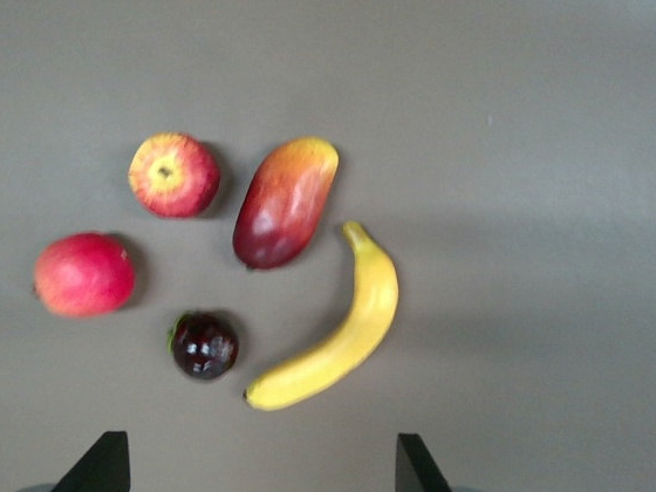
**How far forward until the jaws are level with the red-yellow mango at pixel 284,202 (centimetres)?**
Approx. 20.4 cm.

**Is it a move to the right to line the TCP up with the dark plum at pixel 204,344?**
No

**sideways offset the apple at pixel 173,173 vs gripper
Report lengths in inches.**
3.2 in to the left, more or less.

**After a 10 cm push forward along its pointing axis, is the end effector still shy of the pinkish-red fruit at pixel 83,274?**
Yes

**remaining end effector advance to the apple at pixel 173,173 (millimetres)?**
Around 201 mm forward.

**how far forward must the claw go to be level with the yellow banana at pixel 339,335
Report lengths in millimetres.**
That'd be 233 mm.

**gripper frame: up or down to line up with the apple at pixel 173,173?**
In the tool frame, pointing straight at the apple at pixel 173,173 requires the gripper to move up.

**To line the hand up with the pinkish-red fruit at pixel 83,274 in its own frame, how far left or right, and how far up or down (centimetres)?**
It's 16.1 cm to the left and 5.3 cm up in the gripper's frame.

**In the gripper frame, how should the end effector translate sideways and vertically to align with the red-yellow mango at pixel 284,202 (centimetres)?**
The in-plane displacement from the gripper axis to the red-yellow mango at pixel 284,202 amounts to 0.5 cm to the right and 11.1 cm up.

